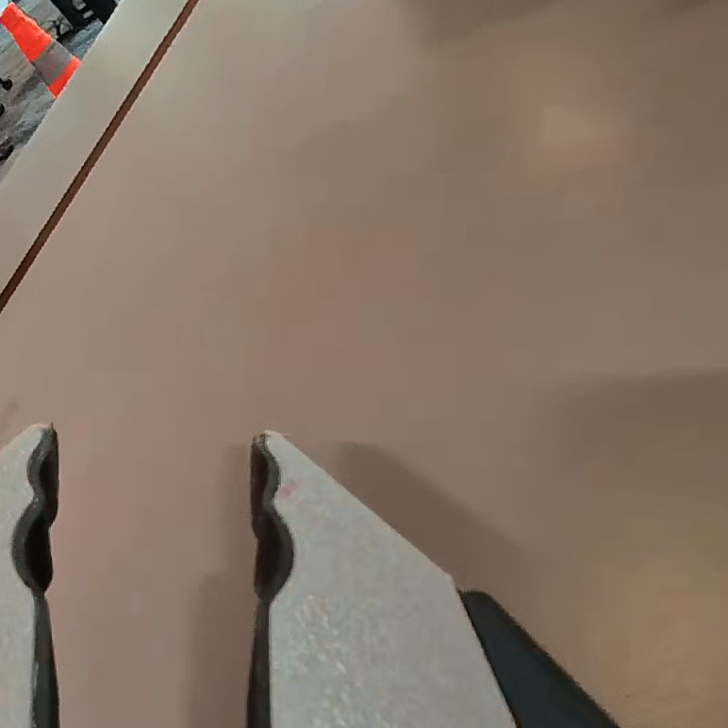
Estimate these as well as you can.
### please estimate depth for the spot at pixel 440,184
256 millimetres

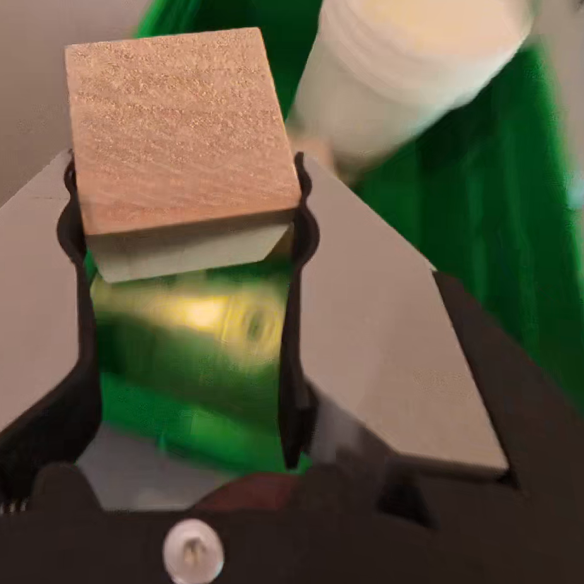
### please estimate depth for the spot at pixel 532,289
261 millimetres

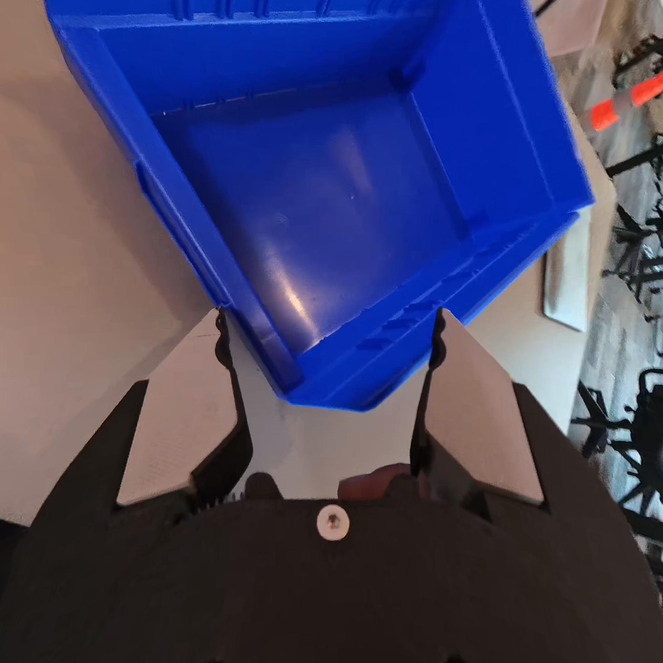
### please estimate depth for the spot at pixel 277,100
211 millimetres

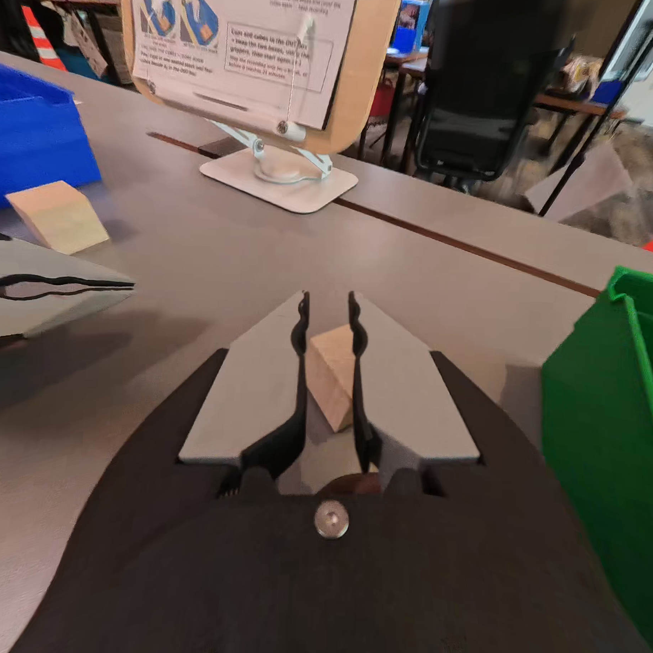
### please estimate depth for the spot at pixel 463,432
69 millimetres

